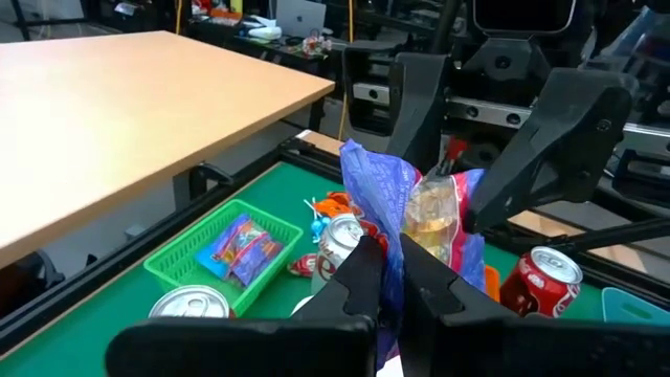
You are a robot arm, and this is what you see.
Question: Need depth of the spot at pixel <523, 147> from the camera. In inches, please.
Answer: Maybe 5.0 inches.

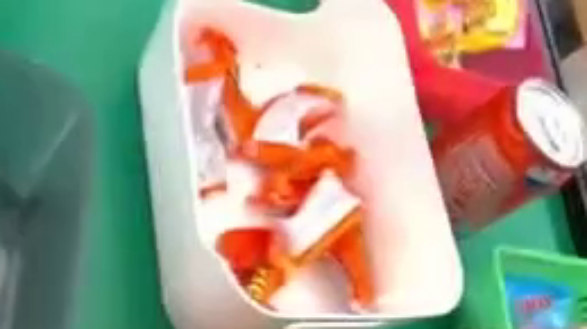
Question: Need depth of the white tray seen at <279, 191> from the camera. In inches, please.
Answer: Maybe 16.0 inches.

